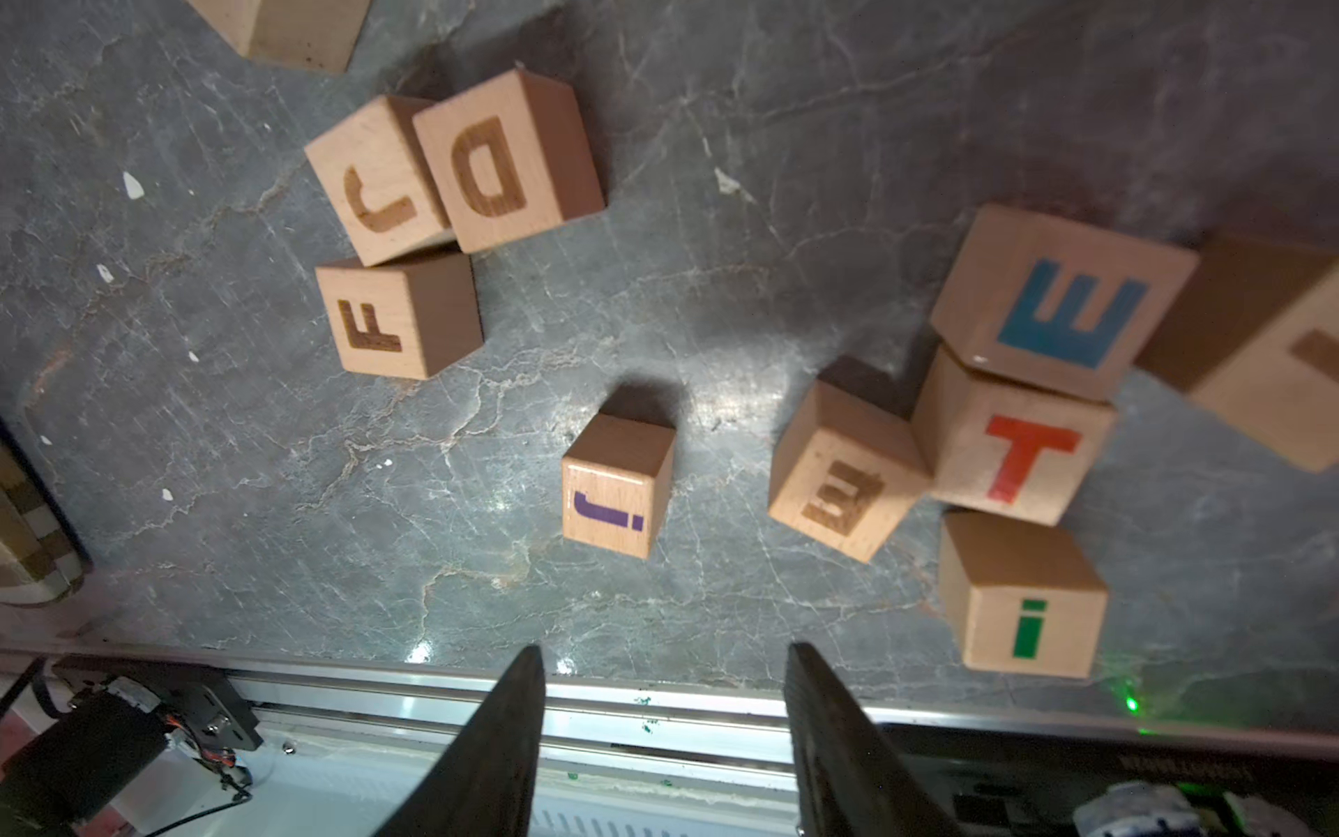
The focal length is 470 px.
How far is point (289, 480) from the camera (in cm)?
22.2
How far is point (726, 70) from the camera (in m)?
0.115
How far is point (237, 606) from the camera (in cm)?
28.2
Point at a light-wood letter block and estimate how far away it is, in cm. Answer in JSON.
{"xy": [504, 137], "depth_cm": 10.5}
